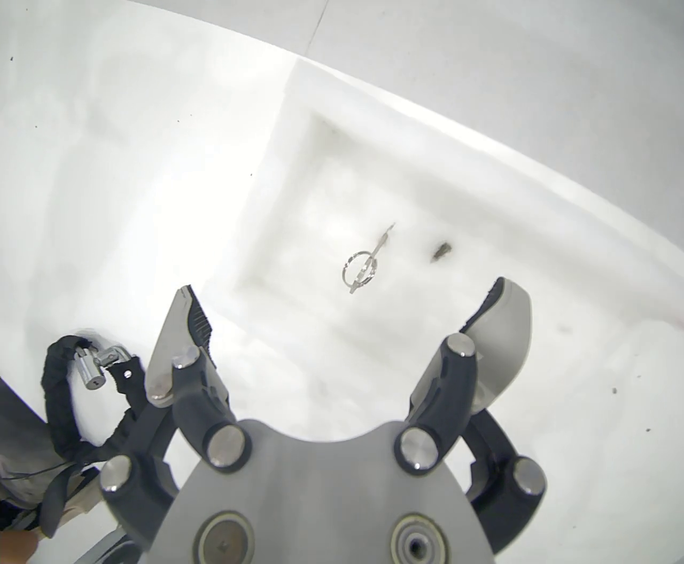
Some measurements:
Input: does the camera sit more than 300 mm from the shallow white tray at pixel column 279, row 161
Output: no
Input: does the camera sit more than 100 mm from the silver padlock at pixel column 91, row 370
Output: yes
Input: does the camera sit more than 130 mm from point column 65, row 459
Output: yes
